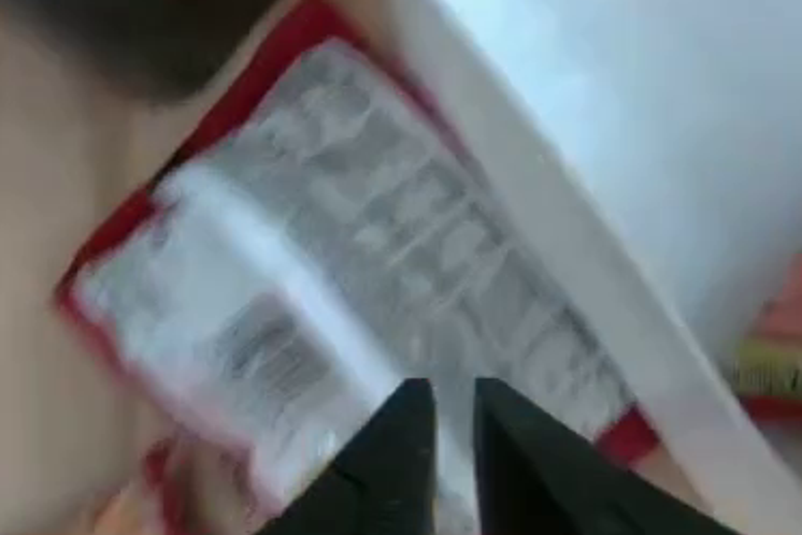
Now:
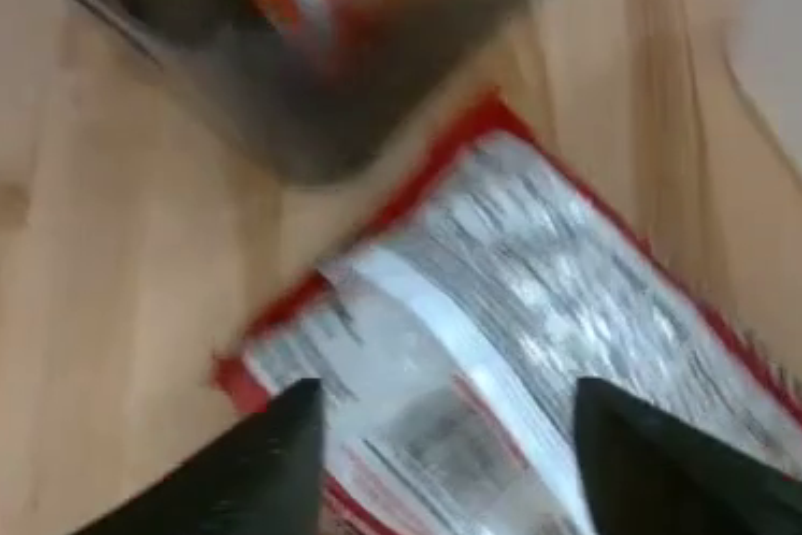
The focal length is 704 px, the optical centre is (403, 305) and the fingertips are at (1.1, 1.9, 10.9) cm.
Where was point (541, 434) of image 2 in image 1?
[353, 337]
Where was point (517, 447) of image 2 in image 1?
[329, 352]
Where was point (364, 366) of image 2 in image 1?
[193, 283]
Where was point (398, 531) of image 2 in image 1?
[226, 433]
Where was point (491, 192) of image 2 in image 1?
[314, 104]
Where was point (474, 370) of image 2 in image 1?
[292, 284]
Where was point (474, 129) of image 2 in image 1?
[304, 38]
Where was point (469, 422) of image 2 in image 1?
[286, 333]
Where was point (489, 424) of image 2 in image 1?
[304, 334]
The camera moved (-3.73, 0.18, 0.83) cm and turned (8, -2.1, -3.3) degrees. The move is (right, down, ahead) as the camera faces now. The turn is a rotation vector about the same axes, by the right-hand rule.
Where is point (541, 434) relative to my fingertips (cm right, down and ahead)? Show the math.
In image 1: (353, 337)
Lens distortion: small
Corrected for the turn = (353, 337) rotated by (-8, 2.1, 3.3) degrees = (374, 434)
Disparity in x = 374 − 541 = -167 px
Pixels from centre = 374 − 403 = -29 px
Depth = (focal length × move right − pixels from centre × move ahead) ÷ disparity = (704 × (-3.73) − (-29) × 0.83) ÷ (-167) = (-2625.92 − (-24.07)) ÷ (-167) = -2601.85 ÷ (-167) = 15.6 cm
Right of the camera = (x − centre x) × depth ÷ focal length = (541 − 403) × 15.6 ÷ 704 = 3.1 cm
Down from the camera = (y − centre y) × depth ÷ focal length = (434 − 305) × 15.6 ÷ 704 = 2.9 cm
Offset = (right, down, depth) − fingertips = (3.1, 2.9, 15.6) − (1.1, 1.9, 10.9) = (2.0, 1.0, 4.7) cm
If I closed now, would that point be between the fingertips? no
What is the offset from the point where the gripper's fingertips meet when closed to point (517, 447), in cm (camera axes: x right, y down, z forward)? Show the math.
In image 1: (329, 352)
Lens distortion: small
Corrected for the turn = (329, 352) rotated by (-8, 2.1, 3.3) degrees = (348, 448)
Disparity in x = 348 − 517 = -169 px
Pixels from centre = 348 − 403 = -55 px
Depth = (focal length × move right − pixels from centre × move ahead) ÷ disparity = (704 × (-3.73) − (-55) × 0.83) ÷ (-169) = (-2625.92 − (-45.65)) ÷ (-169) = -2580.27 ÷ (-169) = 15.3 cm
Right of the camera = (x − centre x) × depth ÷ focal length = (517 − 403) × 15.3 ÷ 704 = 2.5 cm
Down from the camera = (y − centre y) × depth ÷ focal length = (447 − 305) × 15.3 ÷ 704 = 3.1 cm
Offset = (right, down, depth) − fingertips = (2.5, 3.1, 15.3) − (1.1, 1.9, 10.9) = (1.4, 1.2, 4.4) cm
If I closed now, would that point be between the fingertips? no
